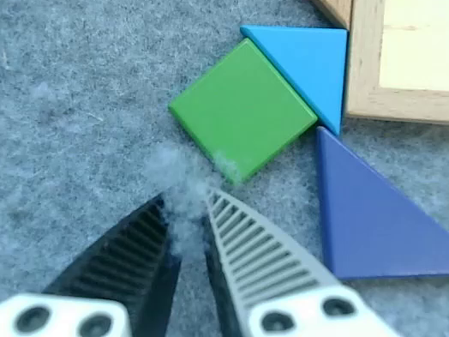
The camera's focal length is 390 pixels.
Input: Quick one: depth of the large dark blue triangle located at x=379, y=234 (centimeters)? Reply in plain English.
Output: The distance between the lens and the large dark blue triangle located at x=379, y=234 is 11.5 centimeters.
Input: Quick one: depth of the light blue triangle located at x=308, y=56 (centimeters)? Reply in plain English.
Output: The distance between the lens and the light blue triangle located at x=308, y=56 is 12.1 centimeters.
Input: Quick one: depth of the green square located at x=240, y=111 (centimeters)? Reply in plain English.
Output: The distance between the lens and the green square located at x=240, y=111 is 12.1 centimeters.
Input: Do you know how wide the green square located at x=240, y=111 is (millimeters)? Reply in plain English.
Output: To fit around the green square located at x=240, y=111, the fingers should spread 34 millimeters.
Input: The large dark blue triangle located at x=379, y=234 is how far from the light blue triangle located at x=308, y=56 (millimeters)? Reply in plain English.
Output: The vector from the light blue triangle located at x=308, y=56 to the large dark blue triangle located at x=379, y=234 has a length of 57 millimeters.
